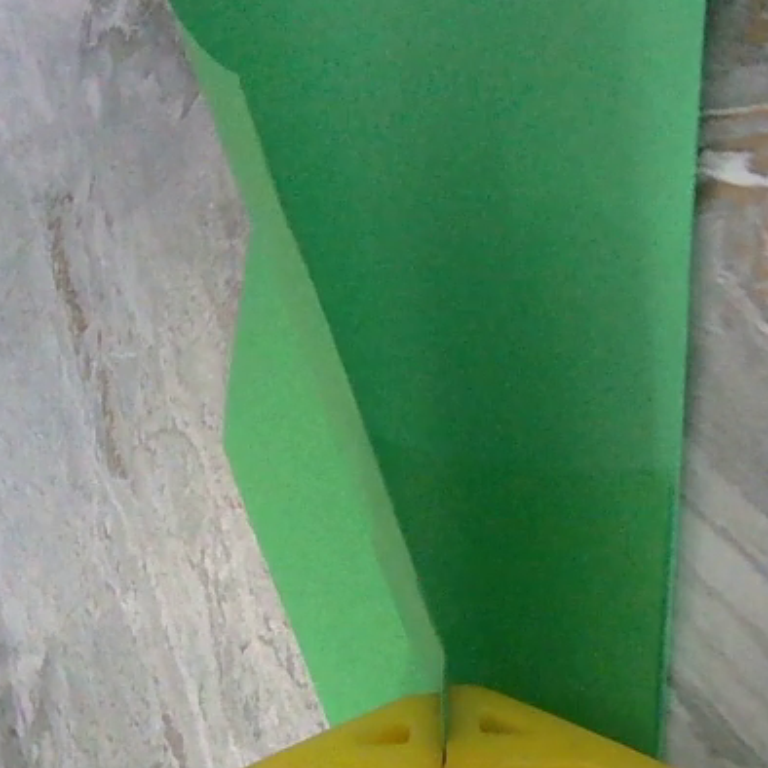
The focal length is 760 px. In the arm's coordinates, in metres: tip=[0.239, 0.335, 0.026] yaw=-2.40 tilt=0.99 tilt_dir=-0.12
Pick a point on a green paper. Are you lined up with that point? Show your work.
Green paper: at (478, 137)
Spot straight below the gripper: (491, 722)
Gap right in the image: about 0.015 m
Gap up in the image: about 0.071 m
Image right, in the arm's axes = (cos(yaw), sin(yaw)) = (cos(-2.40), sin(-2.40)) = (-0.737, -0.675)
Image up, in the arm's axes = (-sin(yaw), cos(yaw)) = (0.675, -0.737)
Move = gap right * image right + gap up * image up = 0.015 * (-0.737, -0.675) + 0.071 * (0.675, -0.737) = (0.037, -0.062) m
Target = tip + move = (0.239, 0.335) + (0.037, -0.062) = (0.276, 0.273) m
Length of the move = sqrt(0.037^2 + (-0.062)^2) = 0.072 m
Lined up (within 0.02 m)? 0.072 >= 0.02, so no
